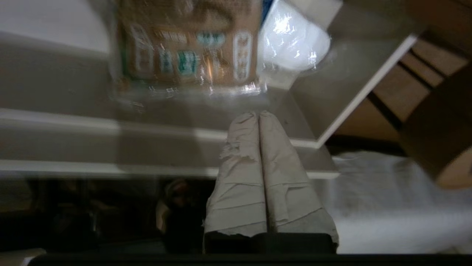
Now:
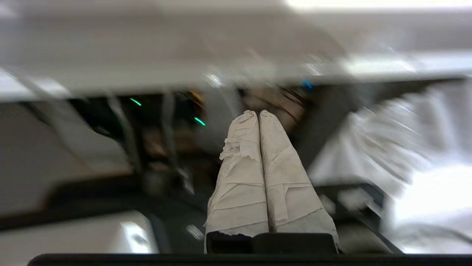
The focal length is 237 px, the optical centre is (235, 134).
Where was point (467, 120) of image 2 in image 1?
[321, 191]
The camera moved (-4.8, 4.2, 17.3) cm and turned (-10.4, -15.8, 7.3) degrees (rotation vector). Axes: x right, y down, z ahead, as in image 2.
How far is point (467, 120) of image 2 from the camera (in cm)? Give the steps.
Match in image 1: (321, 191)
Lens distortion: too large to triangulate
Depth ≈ 63.7 cm
